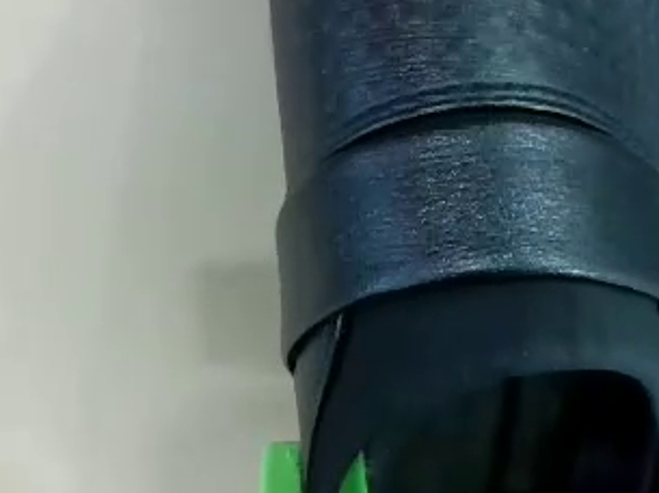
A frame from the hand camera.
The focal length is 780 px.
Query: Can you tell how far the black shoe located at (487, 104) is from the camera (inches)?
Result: 4.3 in.
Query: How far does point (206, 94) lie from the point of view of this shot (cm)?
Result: 18.2 cm.
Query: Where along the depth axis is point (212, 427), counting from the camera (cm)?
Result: 21.6 cm.
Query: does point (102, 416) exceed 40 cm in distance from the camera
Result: Nope.
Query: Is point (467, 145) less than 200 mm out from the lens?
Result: Yep.
